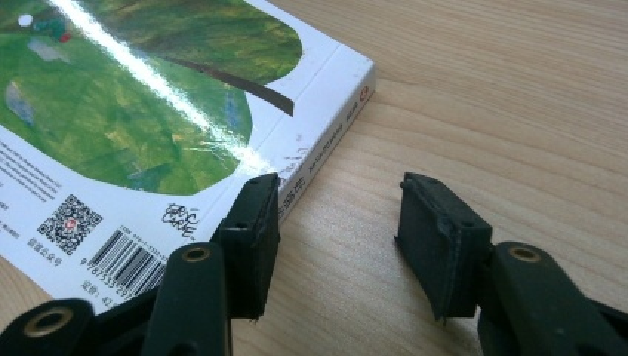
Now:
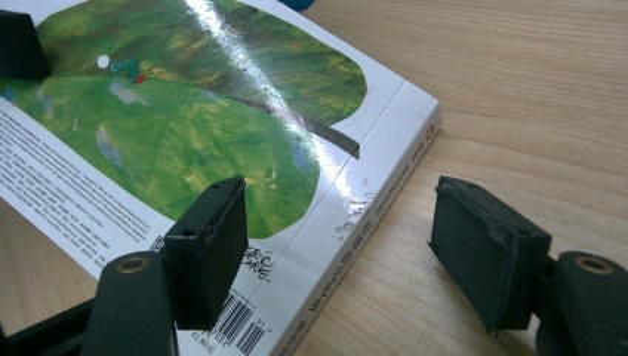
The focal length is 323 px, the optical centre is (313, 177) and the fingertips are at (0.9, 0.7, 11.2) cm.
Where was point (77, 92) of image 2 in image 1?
out of view
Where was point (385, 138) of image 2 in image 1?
[320, 97]
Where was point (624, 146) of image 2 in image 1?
[512, 116]
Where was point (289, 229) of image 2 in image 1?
[218, 185]
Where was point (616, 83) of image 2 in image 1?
[511, 62]
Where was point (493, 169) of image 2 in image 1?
[407, 133]
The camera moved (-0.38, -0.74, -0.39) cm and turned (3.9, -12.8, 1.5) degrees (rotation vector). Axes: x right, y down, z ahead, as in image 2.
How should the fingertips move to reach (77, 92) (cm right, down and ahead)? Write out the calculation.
In image 1: out of view, so can't triangulate
Depth by eye ~ 13.3 cm
Right of the camera = (x - centre x) * depth / focal length = (77 - 313) * 13.3 / 323 = -9.7 cm
Down from the camera = (y - centre y) * depth / focal length = (92 - 177) * 13.3 / 323 = -3.5 cm
Offset = (right, down, depth) - fingertips = (-9.7, -3.5, 13.3) - (0.9, 0.7, 11.2) = (-10.6, -4.2, 2.1) cm
Would closing now pinch that exact spot? no
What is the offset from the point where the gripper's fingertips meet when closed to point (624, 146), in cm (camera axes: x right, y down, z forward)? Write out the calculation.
In image 1: (512, 116)
Lens distortion: small
Corrected for the turn = (512, 116) rotated by (-3.9, 12.8, -1.5) degrees = (624, 122)
Disparity in y = 122 - 146 = -24 px
Pixels from centre = 122 - 177 = -55 px
Depth = (focal length * move down - pixels from centre * move ahead) / disparity = (323 * (-0.74) - (-55) * (-0.39)) / (-24) = (-239.02 - 21.45) / (-24) = -260.47 / (-24) = 10.9 cm
Right of the camera = (x - centre x) * depth / focal length = (624 - 313) * 10.9 / 323 = 10.5 cm
Down from the camera = (y - centre y) * depth / focal length = (146 - 177) * 10.9 / 323 = -1.0 cm
Offset = (right, down, depth) - fingertips = (10.5, -1.0, 10.9) - (0.9, 0.7, 11.2) = (9.6, -1.7, -0.3) cm
Would closing now pinch that exact spot? no
